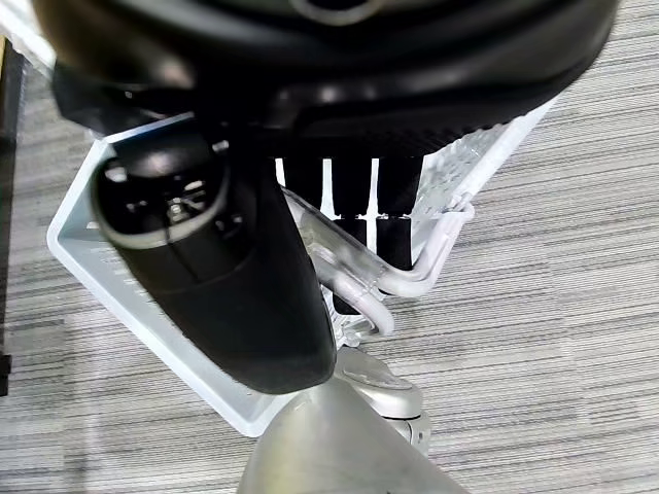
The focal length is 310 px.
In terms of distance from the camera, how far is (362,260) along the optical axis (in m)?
0.108

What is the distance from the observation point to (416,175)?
12.9 cm

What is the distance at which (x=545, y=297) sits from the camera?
0.579 meters

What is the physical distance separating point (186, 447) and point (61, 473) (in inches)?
10.51

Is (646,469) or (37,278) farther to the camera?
(37,278)

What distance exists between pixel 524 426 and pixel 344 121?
67.5 centimetres

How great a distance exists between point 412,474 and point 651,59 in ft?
3.168

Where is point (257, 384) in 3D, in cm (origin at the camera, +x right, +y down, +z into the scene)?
(-2.0, 3.6, 8.6)

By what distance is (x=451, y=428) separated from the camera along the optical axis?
555 millimetres

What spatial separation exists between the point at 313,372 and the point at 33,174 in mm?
966

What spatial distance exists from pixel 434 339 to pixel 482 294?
0.125 meters

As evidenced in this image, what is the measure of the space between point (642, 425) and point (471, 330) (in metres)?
0.320

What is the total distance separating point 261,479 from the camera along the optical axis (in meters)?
0.155

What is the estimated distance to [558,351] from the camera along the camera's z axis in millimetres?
561

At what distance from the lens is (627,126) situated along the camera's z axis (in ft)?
2.042

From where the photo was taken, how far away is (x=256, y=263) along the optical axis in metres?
0.060

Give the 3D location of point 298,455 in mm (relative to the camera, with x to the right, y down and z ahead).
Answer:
(-16, 104, 162)

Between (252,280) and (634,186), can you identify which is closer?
(252,280)

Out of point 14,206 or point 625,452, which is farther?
point 14,206

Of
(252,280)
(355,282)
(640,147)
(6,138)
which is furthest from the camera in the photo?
(6,138)

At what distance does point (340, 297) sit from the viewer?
0.366ft

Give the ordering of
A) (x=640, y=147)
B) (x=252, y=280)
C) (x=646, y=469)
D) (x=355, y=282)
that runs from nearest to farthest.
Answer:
(x=252, y=280)
(x=355, y=282)
(x=646, y=469)
(x=640, y=147)

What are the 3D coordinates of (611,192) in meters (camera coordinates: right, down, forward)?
(0.545, -0.122, 0.602)
